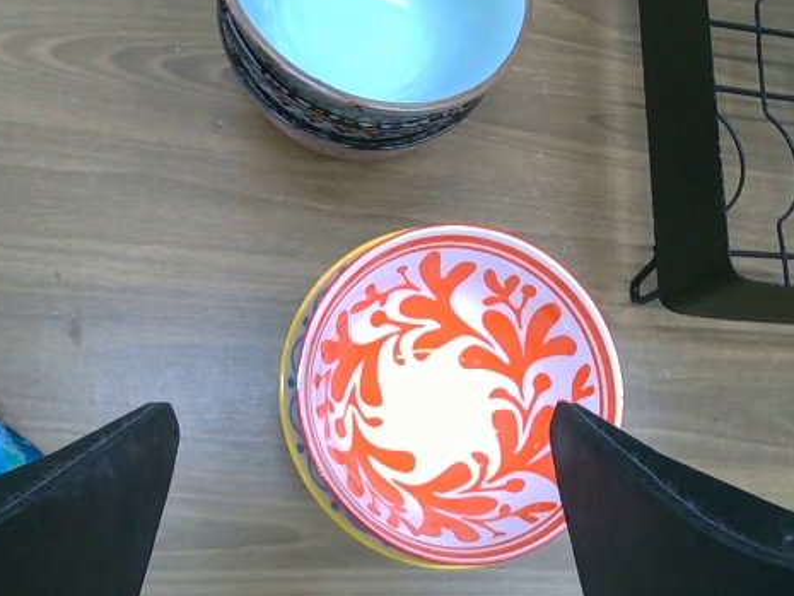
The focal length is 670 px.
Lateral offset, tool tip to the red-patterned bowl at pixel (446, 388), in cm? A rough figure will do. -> Right 3 centimeters
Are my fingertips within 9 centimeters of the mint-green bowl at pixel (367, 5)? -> No
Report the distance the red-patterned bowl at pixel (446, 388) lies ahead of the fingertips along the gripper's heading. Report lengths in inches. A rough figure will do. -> 3 inches
